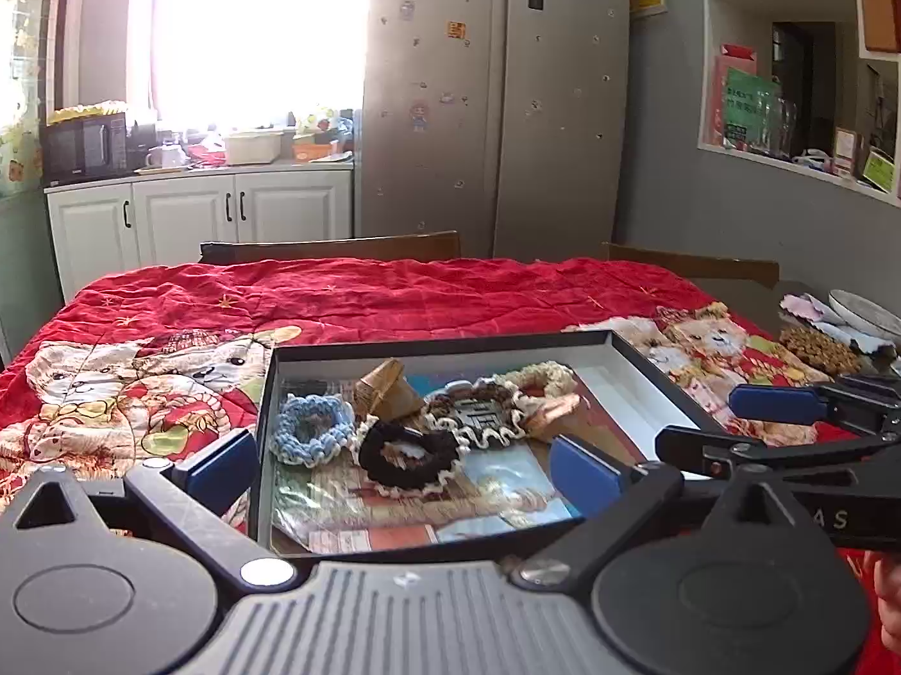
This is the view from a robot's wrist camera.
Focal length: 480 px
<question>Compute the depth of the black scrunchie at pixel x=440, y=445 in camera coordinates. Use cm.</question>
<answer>Somewhere near 29.5 cm.</answer>
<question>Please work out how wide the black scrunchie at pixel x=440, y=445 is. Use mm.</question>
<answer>Around 58 mm, I'd say.</answer>
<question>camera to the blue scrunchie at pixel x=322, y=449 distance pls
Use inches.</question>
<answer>Approximately 11.8 in.</answer>
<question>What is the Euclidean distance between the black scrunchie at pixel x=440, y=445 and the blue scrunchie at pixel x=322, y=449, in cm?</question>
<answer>I get 7.6 cm.</answer>
